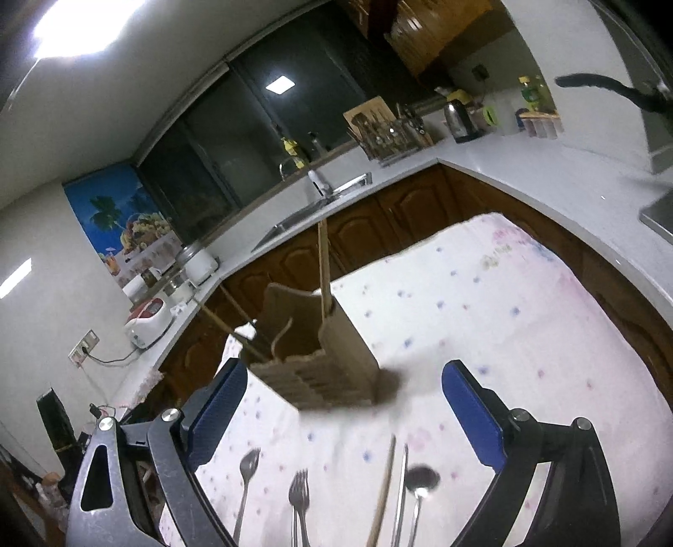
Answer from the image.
sensor-to-point at (337, 158) distance (metres) ... 1.5
sensor-to-point at (396, 251) distance (metres) ... 1.3
sensor-to-point at (200, 296) distance (metres) ... 1.4
sensor-to-point at (493, 147) distance (metres) ... 0.7
